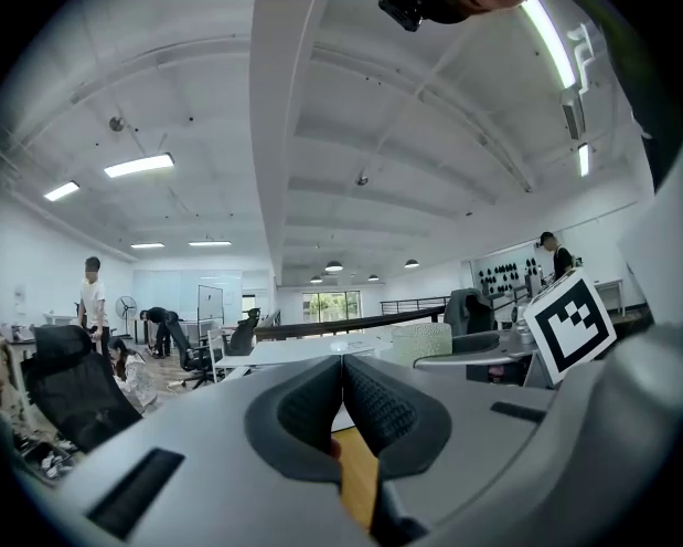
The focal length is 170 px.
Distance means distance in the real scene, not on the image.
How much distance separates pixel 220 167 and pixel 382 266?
7.234 m

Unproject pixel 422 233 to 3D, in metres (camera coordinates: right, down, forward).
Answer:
(3.465, -1.720, 6.684)

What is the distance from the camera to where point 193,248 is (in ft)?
17.252

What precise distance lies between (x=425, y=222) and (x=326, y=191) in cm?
412.5

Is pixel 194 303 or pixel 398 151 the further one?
pixel 194 303

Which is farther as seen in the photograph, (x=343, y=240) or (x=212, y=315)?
(x=343, y=240)

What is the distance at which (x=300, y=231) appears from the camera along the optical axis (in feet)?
19.164

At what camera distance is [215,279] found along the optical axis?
5549mm

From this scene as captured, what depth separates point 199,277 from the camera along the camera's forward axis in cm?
523.4

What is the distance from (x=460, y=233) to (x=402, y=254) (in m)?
2.775

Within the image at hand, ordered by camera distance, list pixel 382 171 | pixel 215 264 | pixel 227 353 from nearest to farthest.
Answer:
1. pixel 227 353
2. pixel 382 171
3. pixel 215 264

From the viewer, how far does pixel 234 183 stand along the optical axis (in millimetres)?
3394

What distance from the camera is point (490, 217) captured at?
475.1cm

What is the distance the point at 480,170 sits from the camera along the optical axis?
124.52 inches

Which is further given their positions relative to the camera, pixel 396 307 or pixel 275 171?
pixel 396 307

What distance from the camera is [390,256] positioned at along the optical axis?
25.860 ft

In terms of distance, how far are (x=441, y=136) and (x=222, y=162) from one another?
4471 mm

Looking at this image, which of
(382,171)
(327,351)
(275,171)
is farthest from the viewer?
(382,171)

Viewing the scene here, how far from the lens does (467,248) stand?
5.646 metres

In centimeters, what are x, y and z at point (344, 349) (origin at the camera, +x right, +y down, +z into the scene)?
(1.1, 26.2, 54.2)

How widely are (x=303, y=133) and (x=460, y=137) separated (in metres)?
3.035

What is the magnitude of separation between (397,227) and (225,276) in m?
7.003

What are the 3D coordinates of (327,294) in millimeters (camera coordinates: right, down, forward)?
(-671, 981, 7723)
